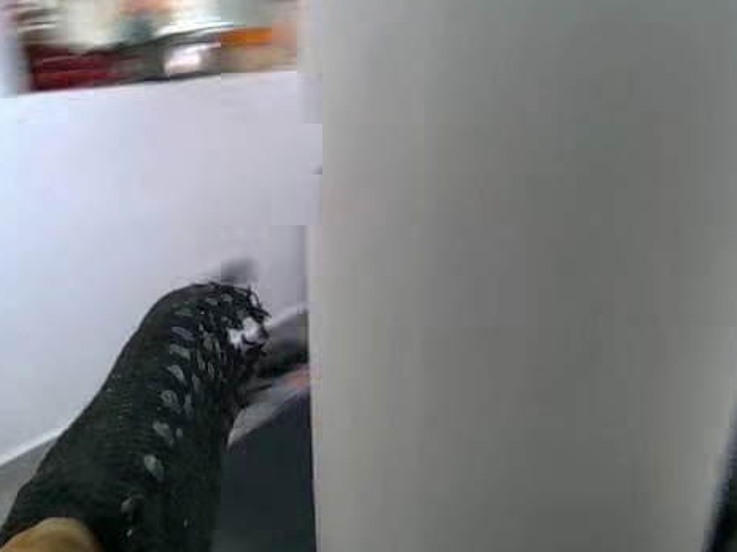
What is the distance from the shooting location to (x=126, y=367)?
7.2 centimetres

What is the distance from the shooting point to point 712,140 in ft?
0.166

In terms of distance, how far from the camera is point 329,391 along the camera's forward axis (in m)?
0.061

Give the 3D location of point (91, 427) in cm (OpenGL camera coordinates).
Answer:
(-2.8, -1.5, -6.2)

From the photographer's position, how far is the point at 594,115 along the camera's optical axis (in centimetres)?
4.9

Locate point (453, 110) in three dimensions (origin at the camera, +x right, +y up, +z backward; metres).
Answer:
(0.007, 0.013, -0.052)

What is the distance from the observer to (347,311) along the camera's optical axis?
5.9 centimetres

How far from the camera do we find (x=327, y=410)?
0.061 metres

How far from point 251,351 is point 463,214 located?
4.7 cm

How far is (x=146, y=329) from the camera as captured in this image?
8.2 centimetres

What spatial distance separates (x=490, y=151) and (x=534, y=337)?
1.6 centimetres

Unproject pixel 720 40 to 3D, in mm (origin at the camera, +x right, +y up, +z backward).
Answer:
(25, 17, -48)

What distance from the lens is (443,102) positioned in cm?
5.2

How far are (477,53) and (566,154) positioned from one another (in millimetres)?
10

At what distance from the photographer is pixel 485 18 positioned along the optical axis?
1.93 inches
